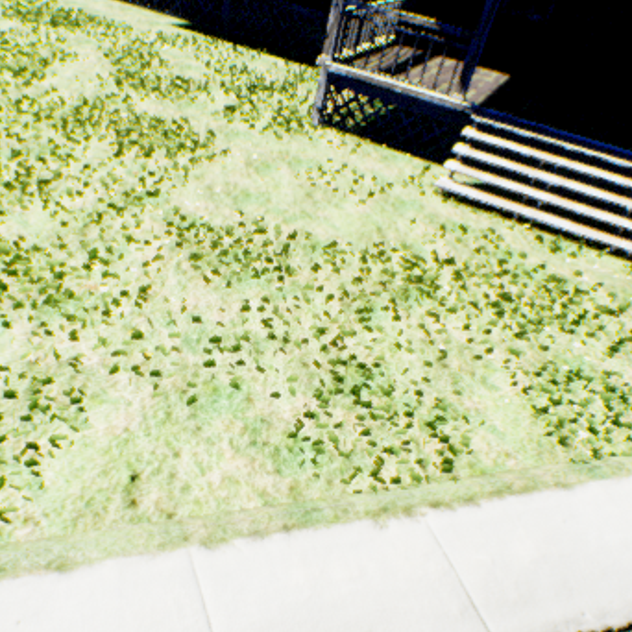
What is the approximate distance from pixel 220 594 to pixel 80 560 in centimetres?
91

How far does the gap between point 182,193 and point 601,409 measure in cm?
589

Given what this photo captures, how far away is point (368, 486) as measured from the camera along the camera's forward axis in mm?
4634

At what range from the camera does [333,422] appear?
519 centimetres

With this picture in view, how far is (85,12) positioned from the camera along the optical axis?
16548mm

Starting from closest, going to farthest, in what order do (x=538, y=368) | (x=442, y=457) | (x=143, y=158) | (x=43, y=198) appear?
(x=442, y=457) < (x=538, y=368) < (x=43, y=198) < (x=143, y=158)

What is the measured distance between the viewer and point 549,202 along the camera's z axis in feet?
32.9

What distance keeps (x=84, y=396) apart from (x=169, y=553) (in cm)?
175

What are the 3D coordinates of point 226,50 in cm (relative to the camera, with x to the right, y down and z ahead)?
(-233, -645, 1579)

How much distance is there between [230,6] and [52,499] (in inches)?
646

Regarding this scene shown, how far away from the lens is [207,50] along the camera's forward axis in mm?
15598

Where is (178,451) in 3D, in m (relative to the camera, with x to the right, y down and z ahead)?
(-1.09, 1.08, 4.49)

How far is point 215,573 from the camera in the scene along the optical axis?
357 centimetres

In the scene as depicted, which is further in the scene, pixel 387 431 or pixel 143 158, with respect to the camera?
pixel 143 158

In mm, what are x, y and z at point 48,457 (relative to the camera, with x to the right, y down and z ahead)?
(-2006, 1062, 4152)

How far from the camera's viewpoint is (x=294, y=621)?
3424 millimetres

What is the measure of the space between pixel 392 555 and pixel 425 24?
31.2ft

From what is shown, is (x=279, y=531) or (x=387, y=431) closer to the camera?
(x=279, y=531)

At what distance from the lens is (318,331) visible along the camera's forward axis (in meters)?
6.25

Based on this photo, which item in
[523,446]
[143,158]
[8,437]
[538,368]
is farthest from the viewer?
[143,158]

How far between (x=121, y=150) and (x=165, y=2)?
12611 mm

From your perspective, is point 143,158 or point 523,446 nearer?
point 523,446

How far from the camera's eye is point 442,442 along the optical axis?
17.3ft
